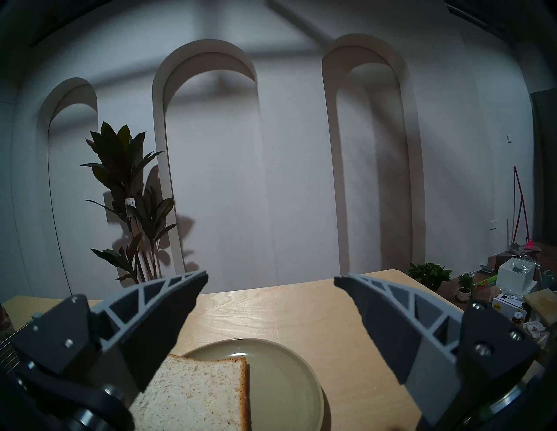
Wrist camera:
[request] For this image, determine the depth of the bread. (in m)
[reply] 0.19 m.
[request] How much distance separates the camera from point (383, 136) in m?
[reply] 1.78 m.
